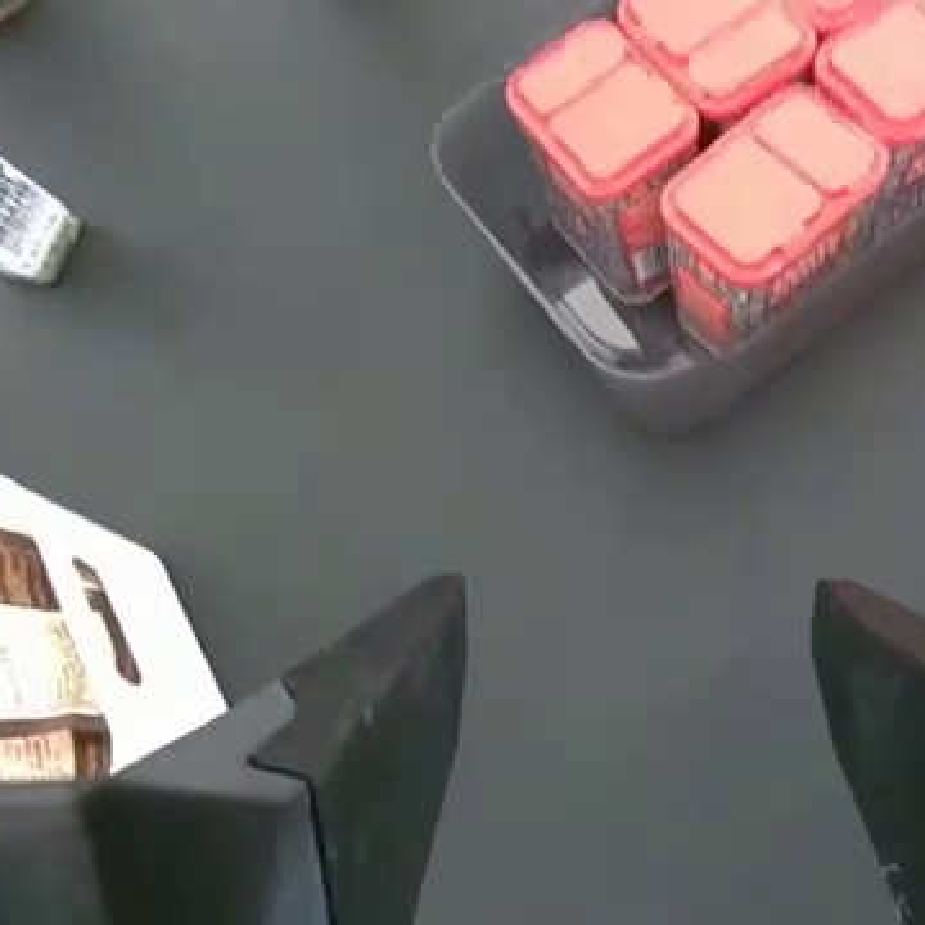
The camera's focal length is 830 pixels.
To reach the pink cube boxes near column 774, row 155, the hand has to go right.
